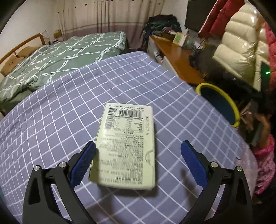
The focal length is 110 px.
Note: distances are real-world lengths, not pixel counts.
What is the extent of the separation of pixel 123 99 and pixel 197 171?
18.4 cm

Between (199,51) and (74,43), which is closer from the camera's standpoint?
(199,51)

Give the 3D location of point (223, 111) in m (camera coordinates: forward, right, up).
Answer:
(0.398, 0.430, 0.012)

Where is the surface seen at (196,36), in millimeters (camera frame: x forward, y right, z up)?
(1050, 865, 1115)

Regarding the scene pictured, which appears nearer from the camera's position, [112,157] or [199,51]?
[112,157]

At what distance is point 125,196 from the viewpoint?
0.359ft

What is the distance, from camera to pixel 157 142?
0.539 ft

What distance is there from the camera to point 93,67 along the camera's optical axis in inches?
10.02

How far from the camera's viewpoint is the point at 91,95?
216 millimetres

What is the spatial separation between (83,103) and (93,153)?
0.135m

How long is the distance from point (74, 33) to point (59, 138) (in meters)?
3.175

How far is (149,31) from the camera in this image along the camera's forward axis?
5.357 ft

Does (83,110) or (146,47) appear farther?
(146,47)

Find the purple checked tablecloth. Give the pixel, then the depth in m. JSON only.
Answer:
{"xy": [69, 103], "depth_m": 0.197}

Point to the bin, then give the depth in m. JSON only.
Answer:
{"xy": [216, 88], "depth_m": 0.395}

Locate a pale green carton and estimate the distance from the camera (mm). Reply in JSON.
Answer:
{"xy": [128, 138], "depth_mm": 131}

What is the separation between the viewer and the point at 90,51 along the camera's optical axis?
0.805 meters

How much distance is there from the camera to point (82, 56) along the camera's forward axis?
0.737 meters

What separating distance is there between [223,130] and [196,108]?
90mm

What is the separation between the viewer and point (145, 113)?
15.8 cm
